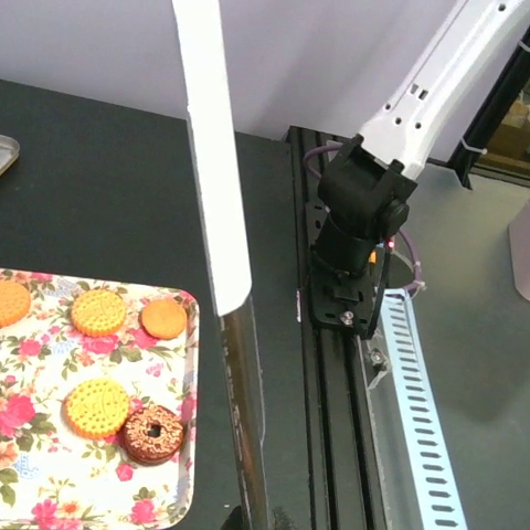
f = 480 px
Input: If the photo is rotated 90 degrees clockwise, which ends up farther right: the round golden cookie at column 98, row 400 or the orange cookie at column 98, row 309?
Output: the orange cookie
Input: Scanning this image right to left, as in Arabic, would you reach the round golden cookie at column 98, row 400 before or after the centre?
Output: after
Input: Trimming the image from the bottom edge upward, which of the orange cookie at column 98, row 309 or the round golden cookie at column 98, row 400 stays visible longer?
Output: the orange cookie
